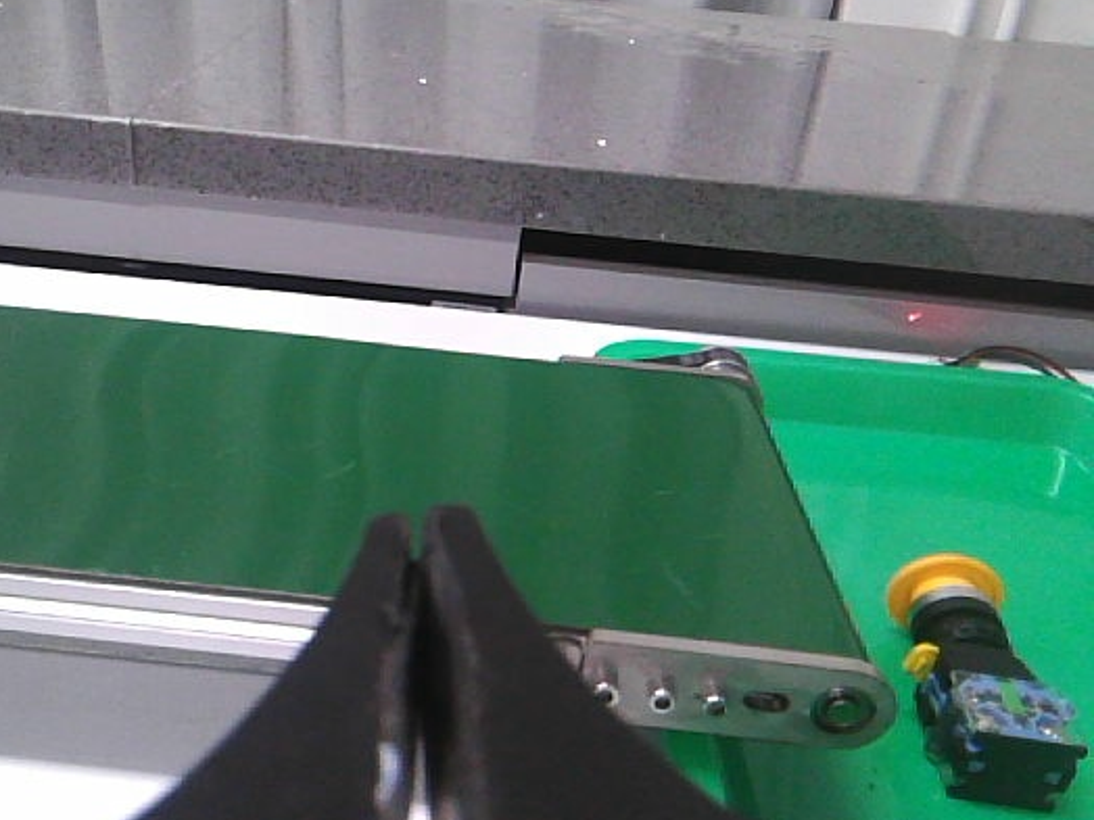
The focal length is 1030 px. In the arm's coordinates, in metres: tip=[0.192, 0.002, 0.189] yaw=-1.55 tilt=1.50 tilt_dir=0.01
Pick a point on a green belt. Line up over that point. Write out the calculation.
Green belt: at (257, 449)
Going straight down, the gripper lands: below the image
Offset right in the image ≈ -0.054 m
Offset up in the image ≈ 0.195 m
Image right, in the arm's axes = (cos(yaw), sin(yaw)) = (cos(-1.55), sin(-1.55)) = (0.021, -1.000)
Image up, in the arm's axes = (-sin(yaw), cos(yaw)) = (1.000, 0.021)
Move = offset right · image right + offset up · image up = -0.054 · (0.021, -1.000) + 0.195 · (1.000, 0.021) = (0.194, 0.058) m
New position = tip + move = (0.192, 0.002) + (0.194, 0.058) = (0.386, 0.060) m
Distance to move = √(0.194² + 0.058²) = 0.202 m
Lined up to begin with (within 0.02 m)? 0.202 ≥ 0.02, so no
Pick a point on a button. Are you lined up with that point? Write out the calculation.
Button: at (976, 654)
Going straight down, the gripper lands: below the image
Offset right in the image ≈ 0.174 m
Offset up in the image ≈ 0.160 m
Image right, in the arm's axes = (cos(yaw), sin(yaw)) = (cos(-1.55), sin(-1.55)) = (0.021, -1.000)
Image up, in the arm's axes = (-sin(yaw), cos(yaw)) = (1.000, 0.021)
Move = offset right · image right + offset up · image up = 0.174 · (0.021, -1.000) + 0.160 · (1.000, 0.021) = (0.164, -0.171) m
New position = tip + move = (0.192, 0.002) + (0.164, -0.171) = (0.356, -0.169) m
Distance to move = √(0.164² + (-0.171)²) = 0.237 m
Lined up (within 0.02 m)? 0.237 ≥ 0.02, so no
